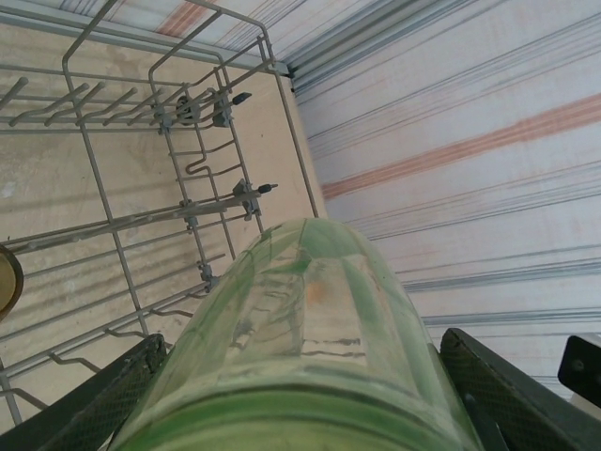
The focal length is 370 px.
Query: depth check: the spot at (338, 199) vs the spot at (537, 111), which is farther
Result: The spot at (338, 199) is further.
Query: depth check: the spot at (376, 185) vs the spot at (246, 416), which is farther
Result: The spot at (376, 185) is further.
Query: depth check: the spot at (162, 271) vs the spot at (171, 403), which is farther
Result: The spot at (162, 271) is further.
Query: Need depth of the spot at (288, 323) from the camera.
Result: The depth is 81 mm.
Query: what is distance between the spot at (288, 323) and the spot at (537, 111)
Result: Roughly 618 mm in a straight line.
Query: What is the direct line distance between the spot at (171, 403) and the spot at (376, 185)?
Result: ~678 mm
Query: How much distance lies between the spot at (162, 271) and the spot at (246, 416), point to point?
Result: Close to 380 mm.
